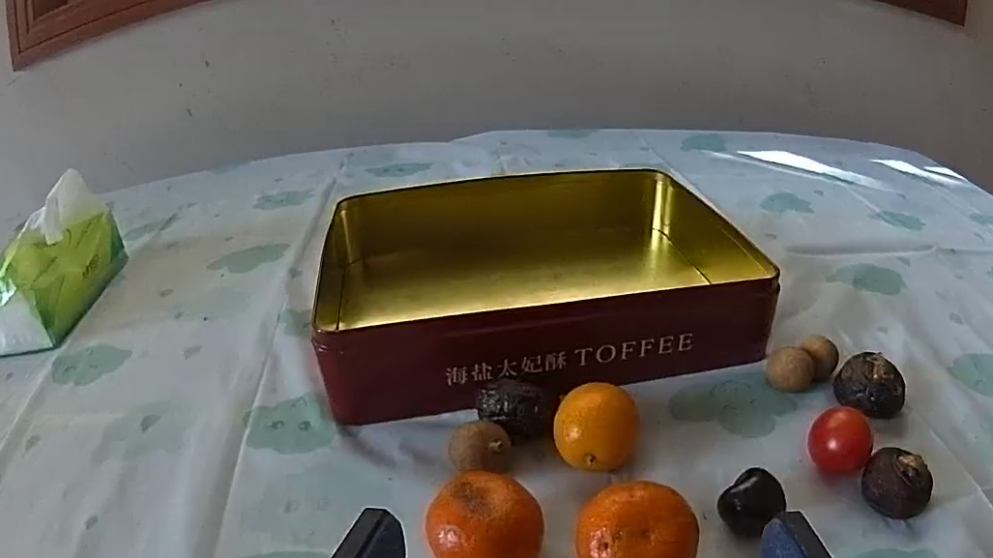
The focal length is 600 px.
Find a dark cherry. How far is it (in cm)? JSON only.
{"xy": [750, 500], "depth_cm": 21.3}
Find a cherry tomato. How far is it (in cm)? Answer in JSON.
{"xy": [840, 440], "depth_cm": 23.5}
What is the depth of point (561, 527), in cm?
22.4
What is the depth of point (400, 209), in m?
0.386
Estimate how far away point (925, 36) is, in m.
0.749
